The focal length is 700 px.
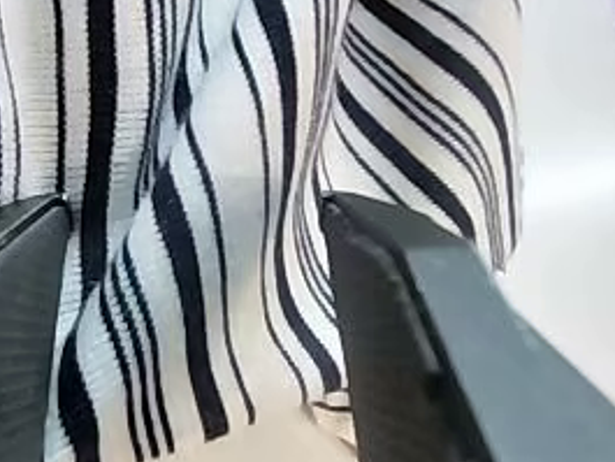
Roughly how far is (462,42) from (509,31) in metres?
0.01

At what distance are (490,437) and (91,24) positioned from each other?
7.3cm

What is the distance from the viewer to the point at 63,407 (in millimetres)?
96

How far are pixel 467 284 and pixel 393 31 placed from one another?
94 mm

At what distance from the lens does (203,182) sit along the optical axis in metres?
0.10

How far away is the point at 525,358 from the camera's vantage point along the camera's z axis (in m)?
0.07

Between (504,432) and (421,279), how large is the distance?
1.6cm

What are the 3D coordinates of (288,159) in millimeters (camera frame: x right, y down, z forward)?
(-3, -11, 108)

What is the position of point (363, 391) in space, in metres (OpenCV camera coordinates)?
(0.006, 0.018, 0.083)

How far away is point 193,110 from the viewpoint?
0.344ft

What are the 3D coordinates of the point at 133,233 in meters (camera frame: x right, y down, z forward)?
(-0.025, 0.000, 0.101)

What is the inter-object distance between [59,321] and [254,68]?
1.88 inches

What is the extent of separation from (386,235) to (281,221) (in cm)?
3.2

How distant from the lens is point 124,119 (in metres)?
0.10

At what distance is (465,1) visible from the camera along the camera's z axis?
0.15 metres

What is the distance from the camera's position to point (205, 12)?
109 mm

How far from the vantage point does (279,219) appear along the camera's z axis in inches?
4.26

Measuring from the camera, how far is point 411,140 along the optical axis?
158mm
